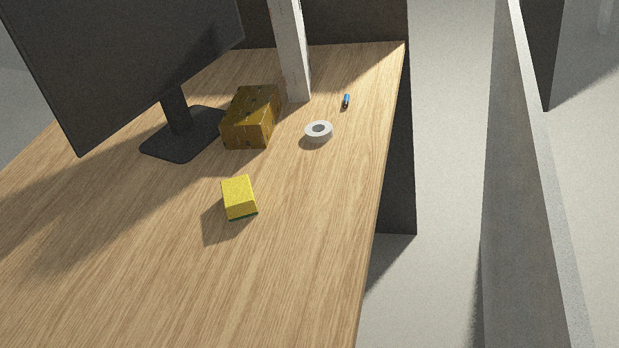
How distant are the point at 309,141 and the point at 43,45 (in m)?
0.566

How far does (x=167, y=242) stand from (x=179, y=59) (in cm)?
45.2

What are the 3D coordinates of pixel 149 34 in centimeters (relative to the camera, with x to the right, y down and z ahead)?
(-34.7, -30.3, 111.1)

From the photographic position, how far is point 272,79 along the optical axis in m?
1.445

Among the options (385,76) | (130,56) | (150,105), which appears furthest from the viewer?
(385,76)

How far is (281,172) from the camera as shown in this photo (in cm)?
110.5

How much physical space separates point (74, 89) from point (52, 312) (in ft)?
1.370

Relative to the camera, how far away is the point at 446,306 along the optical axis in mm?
1733

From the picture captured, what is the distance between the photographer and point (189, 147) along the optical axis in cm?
122.2

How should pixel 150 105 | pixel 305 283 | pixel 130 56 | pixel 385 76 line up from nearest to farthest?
pixel 305 283 → pixel 130 56 → pixel 150 105 → pixel 385 76

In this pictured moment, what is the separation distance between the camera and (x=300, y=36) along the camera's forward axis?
1266 mm

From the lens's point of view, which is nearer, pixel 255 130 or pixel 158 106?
pixel 255 130

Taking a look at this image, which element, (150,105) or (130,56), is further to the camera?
(150,105)

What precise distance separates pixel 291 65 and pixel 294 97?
8.8 cm

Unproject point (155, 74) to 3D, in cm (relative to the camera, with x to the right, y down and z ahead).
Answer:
(-34.5, -22.3, 115.0)

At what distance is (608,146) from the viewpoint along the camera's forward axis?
2.223 meters

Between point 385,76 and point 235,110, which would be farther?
point 385,76

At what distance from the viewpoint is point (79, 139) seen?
102.7 centimetres

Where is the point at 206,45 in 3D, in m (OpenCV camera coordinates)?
(-0.254, -0.315, 1.260)

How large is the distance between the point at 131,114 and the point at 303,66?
0.421m

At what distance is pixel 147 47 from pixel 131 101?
12.1cm

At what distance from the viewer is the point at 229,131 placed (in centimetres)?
116.8

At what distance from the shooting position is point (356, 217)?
959 millimetres
